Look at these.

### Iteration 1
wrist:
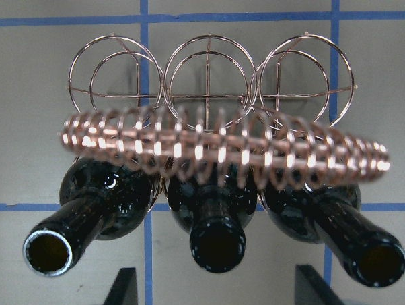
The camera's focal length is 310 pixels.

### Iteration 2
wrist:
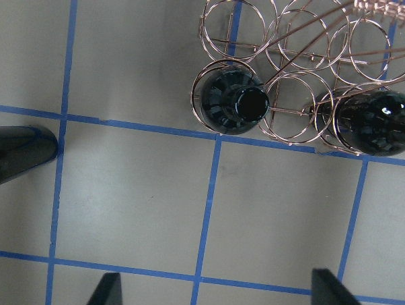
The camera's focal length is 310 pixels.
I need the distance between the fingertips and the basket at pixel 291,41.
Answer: Approximately 41.5 cm
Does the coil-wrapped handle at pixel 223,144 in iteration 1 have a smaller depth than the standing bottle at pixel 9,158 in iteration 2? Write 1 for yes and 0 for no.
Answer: 1
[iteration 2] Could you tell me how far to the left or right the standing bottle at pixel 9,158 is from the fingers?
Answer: Left 22.0 cm
